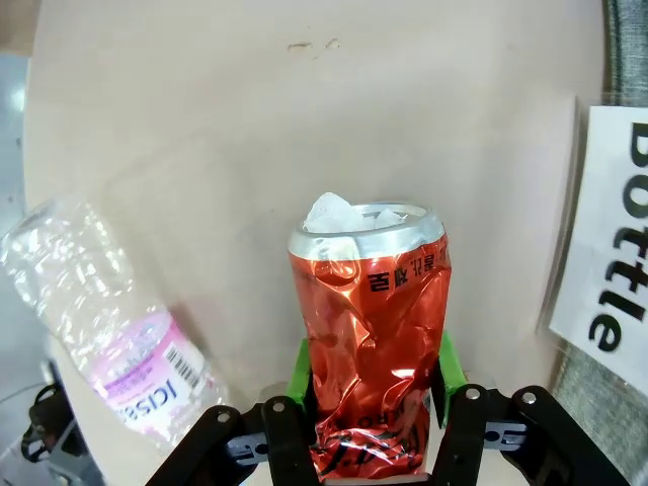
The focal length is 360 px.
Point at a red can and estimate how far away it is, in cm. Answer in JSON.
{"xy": [374, 324], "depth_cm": 10.5}
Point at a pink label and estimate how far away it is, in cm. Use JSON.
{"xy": [152, 373], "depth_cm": 13.8}
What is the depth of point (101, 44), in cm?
13.8
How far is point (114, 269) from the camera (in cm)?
15.0
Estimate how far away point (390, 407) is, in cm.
11.2
